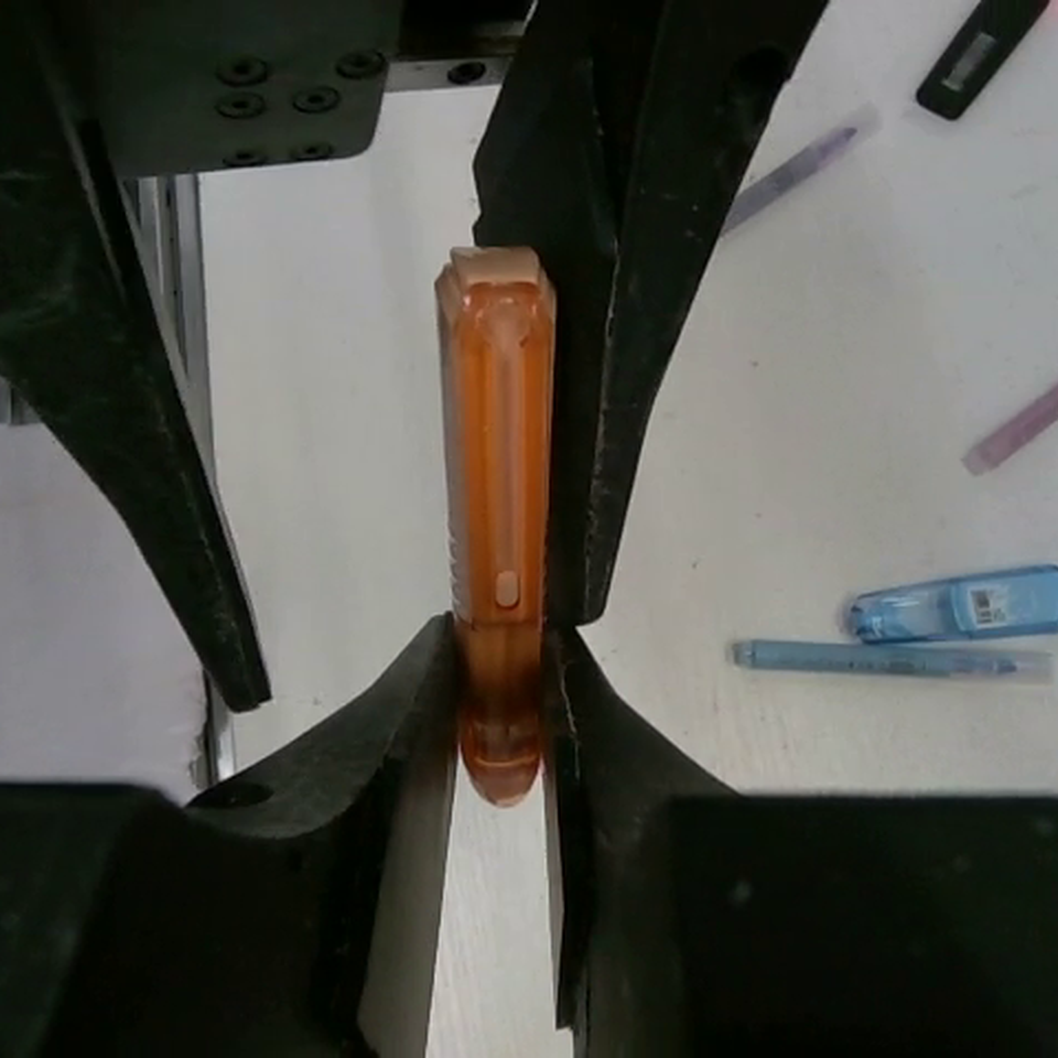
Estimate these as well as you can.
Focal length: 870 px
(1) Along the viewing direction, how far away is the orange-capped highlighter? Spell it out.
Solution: ten centimetres
